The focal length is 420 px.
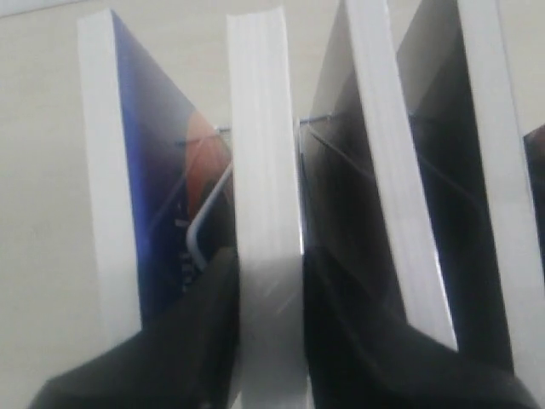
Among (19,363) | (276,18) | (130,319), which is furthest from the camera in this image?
(19,363)

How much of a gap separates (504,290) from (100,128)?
108mm

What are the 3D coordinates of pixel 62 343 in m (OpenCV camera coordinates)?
(-0.163, 0.124, 0.332)

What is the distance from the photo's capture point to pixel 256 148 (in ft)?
0.375

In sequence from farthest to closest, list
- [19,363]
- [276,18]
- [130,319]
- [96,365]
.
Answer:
[19,363]
[276,18]
[130,319]
[96,365]

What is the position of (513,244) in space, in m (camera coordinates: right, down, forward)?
(0.061, 0.015, 0.106)

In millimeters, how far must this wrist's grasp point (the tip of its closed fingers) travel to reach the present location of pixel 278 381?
23

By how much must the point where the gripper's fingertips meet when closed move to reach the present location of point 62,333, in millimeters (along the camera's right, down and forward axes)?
(-165, 84, 213)

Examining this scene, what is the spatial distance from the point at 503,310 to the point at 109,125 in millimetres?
108

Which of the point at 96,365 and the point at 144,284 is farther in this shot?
the point at 144,284

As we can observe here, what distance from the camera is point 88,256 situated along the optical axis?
1.116 ft

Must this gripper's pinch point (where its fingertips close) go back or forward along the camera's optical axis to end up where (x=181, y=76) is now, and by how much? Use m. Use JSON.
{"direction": "forward", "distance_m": 0.237}

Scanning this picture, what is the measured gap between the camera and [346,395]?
0.233 ft

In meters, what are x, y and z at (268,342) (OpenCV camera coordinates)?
(-0.001, 0.039, 0.105)

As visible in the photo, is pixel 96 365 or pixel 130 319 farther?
pixel 130 319

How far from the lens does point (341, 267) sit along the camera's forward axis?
10.4 centimetres

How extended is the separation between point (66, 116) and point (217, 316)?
1.109 feet

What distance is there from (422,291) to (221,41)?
0.992 ft

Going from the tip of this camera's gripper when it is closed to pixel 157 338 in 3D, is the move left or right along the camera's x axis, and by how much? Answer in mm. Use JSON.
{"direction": "left", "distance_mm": 21}

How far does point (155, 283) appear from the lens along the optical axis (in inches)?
4.17

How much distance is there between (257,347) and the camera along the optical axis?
105 mm

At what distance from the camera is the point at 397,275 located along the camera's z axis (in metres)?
0.107

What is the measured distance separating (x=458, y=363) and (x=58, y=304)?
0.344 metres

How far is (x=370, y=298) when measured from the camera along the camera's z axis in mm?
88

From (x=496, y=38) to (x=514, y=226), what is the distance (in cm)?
4.9

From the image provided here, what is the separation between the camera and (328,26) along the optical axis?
347mm
